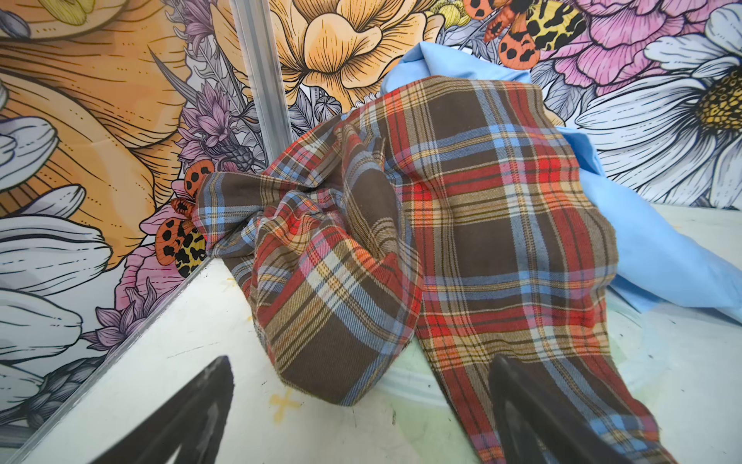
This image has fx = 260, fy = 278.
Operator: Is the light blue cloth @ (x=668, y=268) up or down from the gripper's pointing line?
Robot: Move the gripper down.
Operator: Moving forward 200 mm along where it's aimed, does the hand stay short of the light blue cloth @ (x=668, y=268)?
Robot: No.
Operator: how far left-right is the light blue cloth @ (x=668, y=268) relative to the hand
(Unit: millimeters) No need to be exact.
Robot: 238 mm right, more or less.
